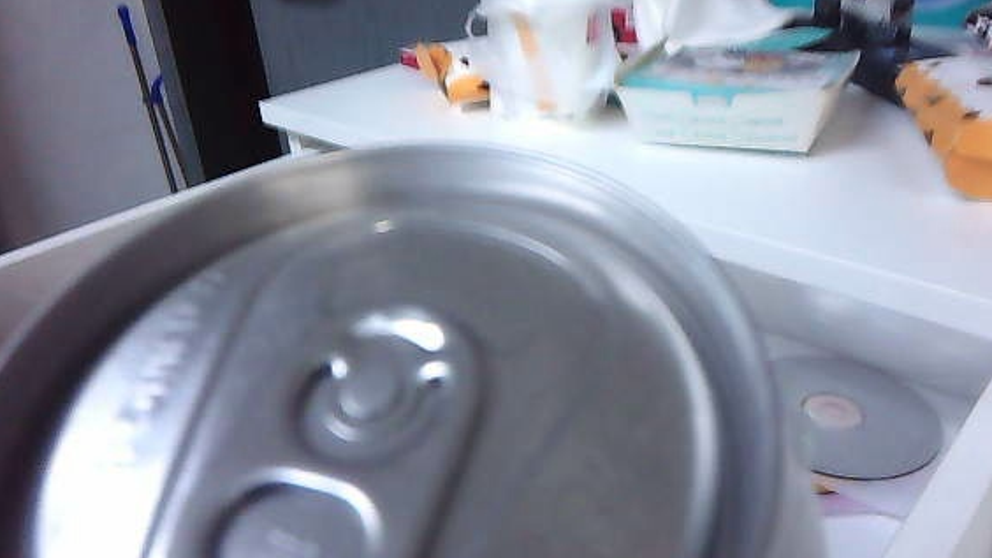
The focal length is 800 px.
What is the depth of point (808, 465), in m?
0.439
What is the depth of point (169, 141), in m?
2.079
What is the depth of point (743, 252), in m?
0.388
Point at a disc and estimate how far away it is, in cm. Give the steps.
Pixel: (855, 419)
Edge pixels: (797, 416), (936, 416)
Size in pixels = 936 - 797 = 139 px
Actual size ≈ 8.1 cm
Distance from the camera = focal length * actual size / size in pixels = 800 * 8.1 / 139 = 46.6 cm
